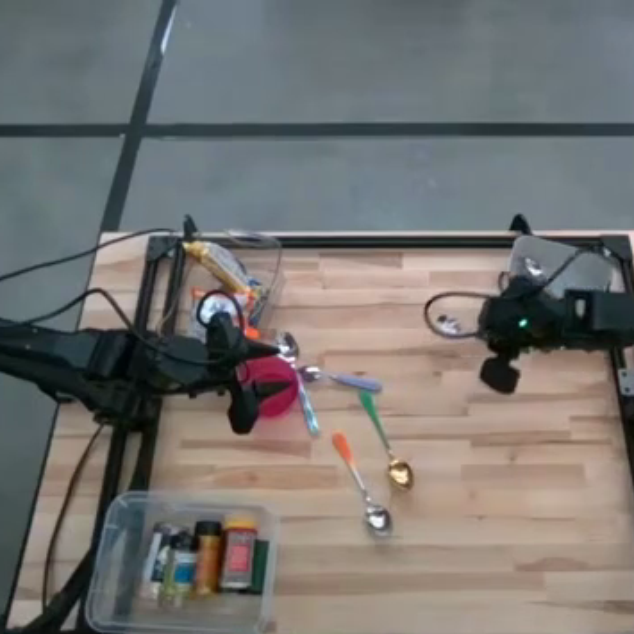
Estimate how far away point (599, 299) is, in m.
0.763
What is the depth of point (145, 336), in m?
0.747
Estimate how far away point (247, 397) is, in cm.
77.6
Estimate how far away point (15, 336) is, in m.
0.718
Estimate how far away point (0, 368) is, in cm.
81.1
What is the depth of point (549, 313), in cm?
77.3
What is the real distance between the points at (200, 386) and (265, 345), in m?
0.128
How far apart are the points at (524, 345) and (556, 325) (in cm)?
9.6
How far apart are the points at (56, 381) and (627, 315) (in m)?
0.821
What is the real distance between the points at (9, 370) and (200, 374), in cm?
29.0
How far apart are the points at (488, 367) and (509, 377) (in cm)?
4.0
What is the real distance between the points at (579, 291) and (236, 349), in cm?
47.5
